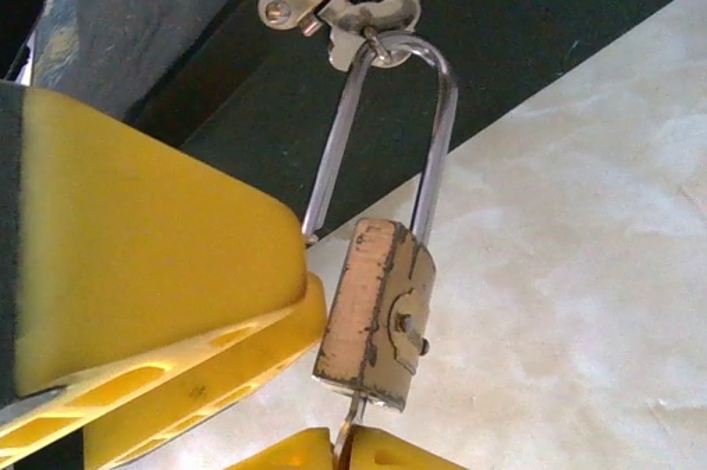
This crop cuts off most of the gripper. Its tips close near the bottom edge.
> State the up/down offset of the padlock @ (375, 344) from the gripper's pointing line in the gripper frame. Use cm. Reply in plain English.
In the wrist view, the vertical jog that puts the tool tip in line with the padlock @ (375, 344) is 2.3 cm up.
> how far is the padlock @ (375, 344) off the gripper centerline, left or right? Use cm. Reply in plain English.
The left/right gap between the gripper fingers and the padlock @ (375, 344) measures 0.6 cm right.
